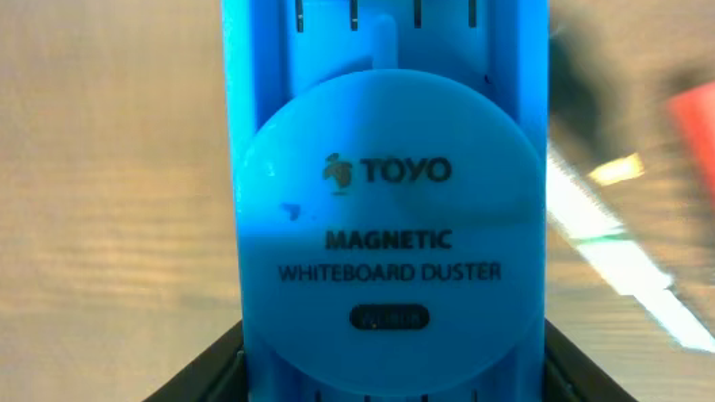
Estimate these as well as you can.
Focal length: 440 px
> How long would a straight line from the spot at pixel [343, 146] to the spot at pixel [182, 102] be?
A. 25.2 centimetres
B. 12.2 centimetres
A.
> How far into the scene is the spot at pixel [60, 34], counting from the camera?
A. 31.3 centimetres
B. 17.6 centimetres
A.
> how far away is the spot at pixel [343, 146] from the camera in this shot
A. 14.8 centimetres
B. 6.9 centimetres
B.
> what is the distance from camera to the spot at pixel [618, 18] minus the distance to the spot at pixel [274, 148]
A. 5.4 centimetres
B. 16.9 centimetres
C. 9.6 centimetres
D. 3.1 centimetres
B.
